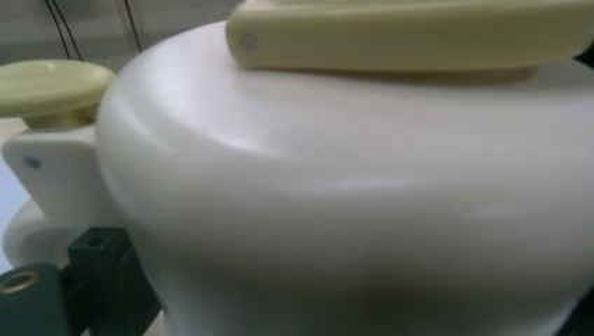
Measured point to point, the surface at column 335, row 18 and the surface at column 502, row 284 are 5 cm apart.
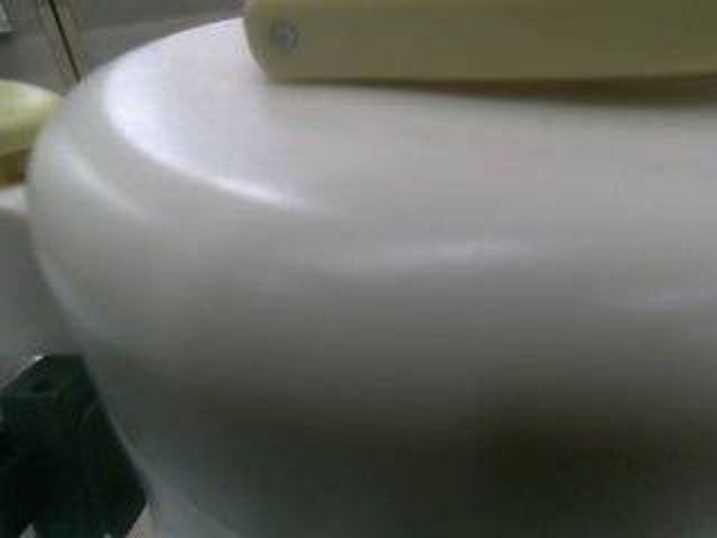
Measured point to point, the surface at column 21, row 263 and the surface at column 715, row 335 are 9 cm apart.
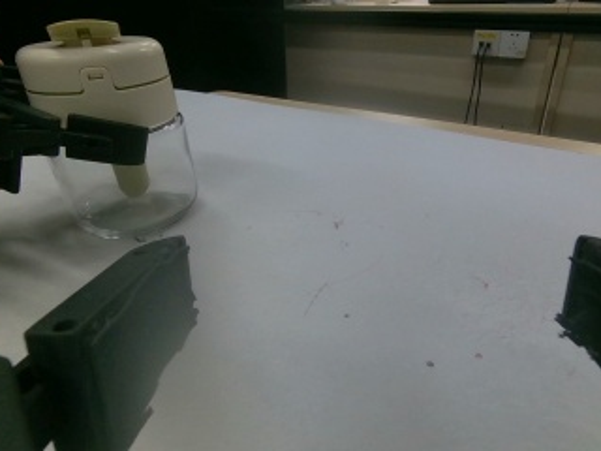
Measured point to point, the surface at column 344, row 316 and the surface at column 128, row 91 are 18 cm apart.
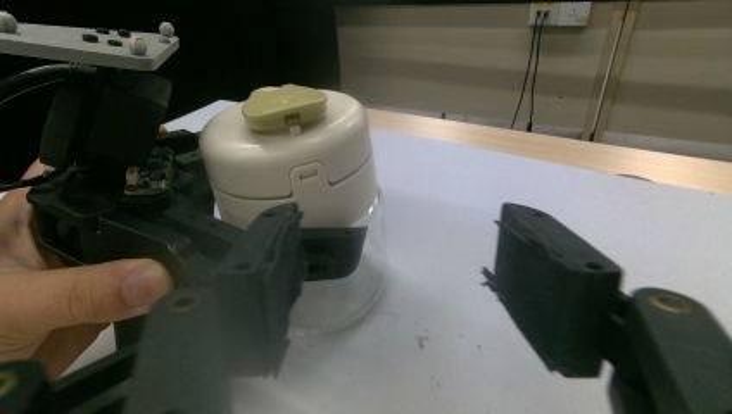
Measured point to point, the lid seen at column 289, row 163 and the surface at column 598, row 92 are 142 cm apart.
